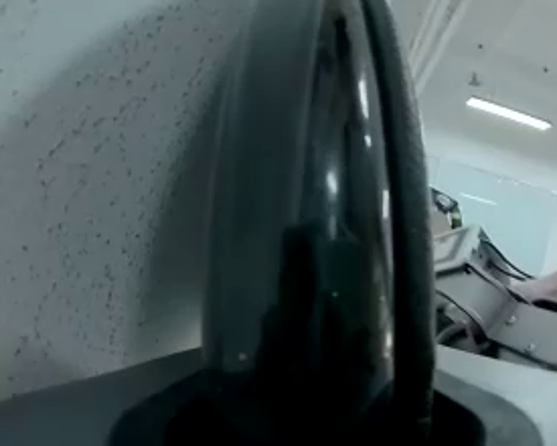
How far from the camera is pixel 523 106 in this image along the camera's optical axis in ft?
11.458

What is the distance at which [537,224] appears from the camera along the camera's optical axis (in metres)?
3.682

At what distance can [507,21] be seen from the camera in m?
2.273

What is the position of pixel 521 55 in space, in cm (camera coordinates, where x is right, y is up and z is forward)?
(288.6, 197.1, 264.2)

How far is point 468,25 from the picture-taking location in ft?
8.497

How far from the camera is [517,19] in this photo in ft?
7.157

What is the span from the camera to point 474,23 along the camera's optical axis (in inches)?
99.19

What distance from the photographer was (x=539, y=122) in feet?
9.183

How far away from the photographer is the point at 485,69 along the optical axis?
3.167m

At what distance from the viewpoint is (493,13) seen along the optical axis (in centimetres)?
226.8
